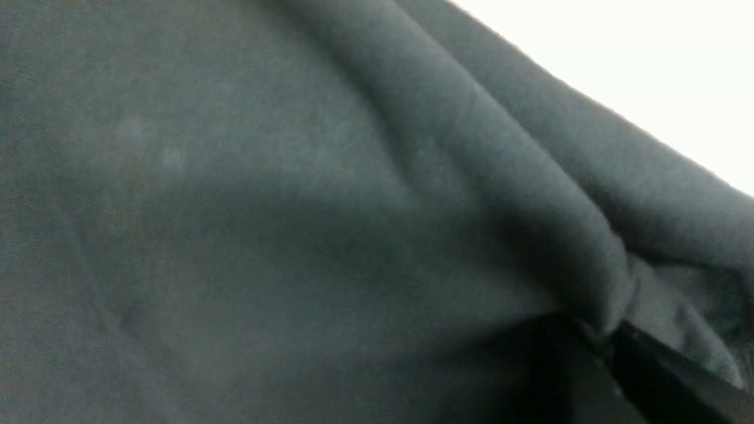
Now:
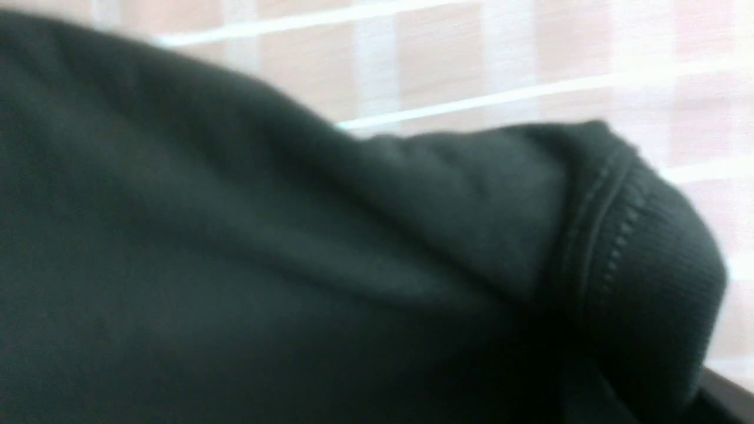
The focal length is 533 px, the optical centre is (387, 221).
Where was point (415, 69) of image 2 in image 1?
out of view
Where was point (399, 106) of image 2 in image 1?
out of view
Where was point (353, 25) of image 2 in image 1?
out of view
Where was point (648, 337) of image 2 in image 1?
on the gripper
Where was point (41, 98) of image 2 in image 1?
out of view
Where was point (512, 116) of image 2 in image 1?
out of view
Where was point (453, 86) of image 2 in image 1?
out of view
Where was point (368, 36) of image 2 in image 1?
out of view
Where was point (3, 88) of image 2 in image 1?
out of view
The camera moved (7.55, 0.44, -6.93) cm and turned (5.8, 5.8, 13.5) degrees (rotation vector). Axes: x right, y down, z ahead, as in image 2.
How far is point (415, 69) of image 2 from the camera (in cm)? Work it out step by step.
In image 1: out of view, so can't triangulate
Depth by eye ≈ 19.0 cm
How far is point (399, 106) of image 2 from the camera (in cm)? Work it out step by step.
In image 1: out of view, so can't triangulate
Depth by eye ≈ 19.1 cm
